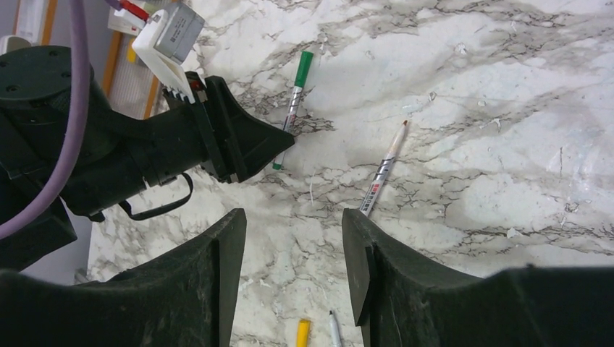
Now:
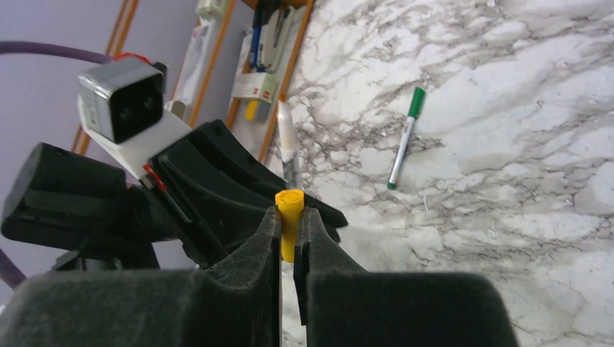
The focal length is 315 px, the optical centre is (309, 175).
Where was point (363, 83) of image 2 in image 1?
[257, 34]
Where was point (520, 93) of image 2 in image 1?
[416, 79]
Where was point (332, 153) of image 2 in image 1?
hidden
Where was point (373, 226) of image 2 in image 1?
[260, 209]
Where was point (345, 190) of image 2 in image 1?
hidden
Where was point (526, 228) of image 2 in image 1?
[400, 234]
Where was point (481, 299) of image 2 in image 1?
on the gripper
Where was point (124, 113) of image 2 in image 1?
moved
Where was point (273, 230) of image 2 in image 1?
on the gripper
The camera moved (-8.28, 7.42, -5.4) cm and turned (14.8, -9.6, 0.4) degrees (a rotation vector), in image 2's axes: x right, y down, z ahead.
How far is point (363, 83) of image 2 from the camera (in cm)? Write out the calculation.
Match in image 1: (257, 34)
Lens distortion: small
With the camera's turn undone = (257, 34) rotated by (-14.8, 9.6, -0.4) degrees = (312, 125)
Disparity in x = 312 - 363 = -51 px
Pixels from centre = 312 - 309 = 3 px
Depth = (focal length * move right - pixels from centre * move ahead) / disparity = (315 * (-8.28) - 3 * (-5.4)) / (-51) = (-2608.2 - (-16.2)) / (-51) = -2592 / (-51) = 50.8 cm
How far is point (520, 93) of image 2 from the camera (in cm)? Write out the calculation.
Match in image 1: (416, 79)
Lens distortion: small
With the camera's turn undone = (416, 79) rotated by (-14.8, 9.6, -0.4) degrees = (472, 159)
Disparity in y = 159 - 93 = 66 px
Pixels from centre = 159 - 175 = -16 px
Depth = (focal length * move down - pixels from centre * move ahead) / disparity = (315 * 7.42 - (-16) * (-5.4)) / 66 = (2337.3 - 86.4) / 66 = 2250.9 / 66 = 34.1 cm
